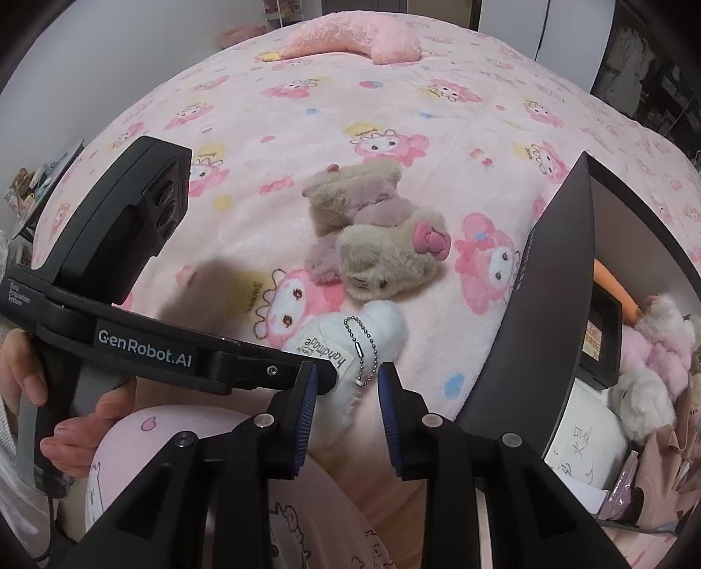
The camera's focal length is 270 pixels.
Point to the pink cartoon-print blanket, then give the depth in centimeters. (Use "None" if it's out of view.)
(306, 109), 28.5 cm

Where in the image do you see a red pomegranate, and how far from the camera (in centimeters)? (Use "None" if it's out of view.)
None

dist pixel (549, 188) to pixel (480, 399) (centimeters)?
25.4

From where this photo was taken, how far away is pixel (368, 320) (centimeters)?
15.8

